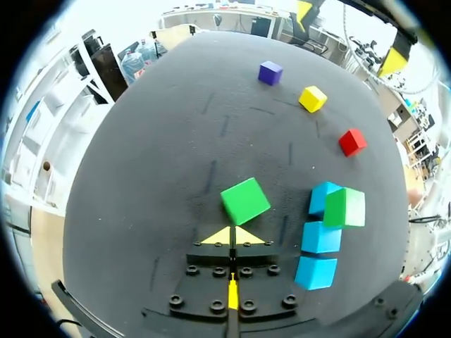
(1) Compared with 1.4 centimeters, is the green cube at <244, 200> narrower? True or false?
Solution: false
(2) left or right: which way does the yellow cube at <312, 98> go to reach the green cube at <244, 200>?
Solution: left
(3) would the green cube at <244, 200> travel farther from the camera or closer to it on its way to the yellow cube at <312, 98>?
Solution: farther
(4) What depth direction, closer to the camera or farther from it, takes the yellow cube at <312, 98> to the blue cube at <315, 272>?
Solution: closer
